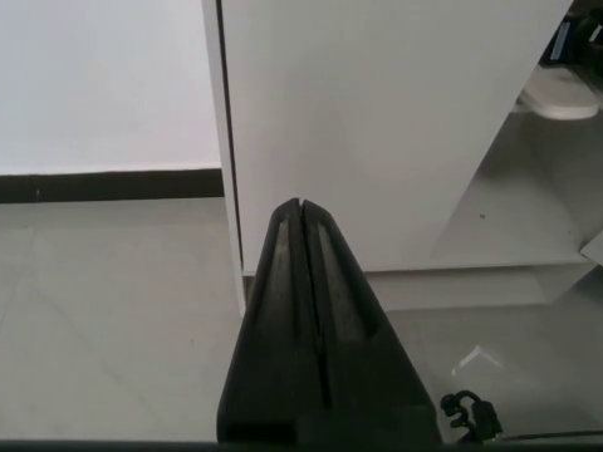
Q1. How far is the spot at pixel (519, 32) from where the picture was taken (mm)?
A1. approx. 252 millimeters

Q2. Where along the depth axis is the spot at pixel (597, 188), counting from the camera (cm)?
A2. approx. 44.5 centimeters

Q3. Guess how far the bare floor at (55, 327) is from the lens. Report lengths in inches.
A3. approx. 18.9 inches

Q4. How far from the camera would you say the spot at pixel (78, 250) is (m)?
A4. approx. 0.543 meters

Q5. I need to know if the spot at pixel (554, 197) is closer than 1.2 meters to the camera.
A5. yes

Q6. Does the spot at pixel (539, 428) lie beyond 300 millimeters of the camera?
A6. yes

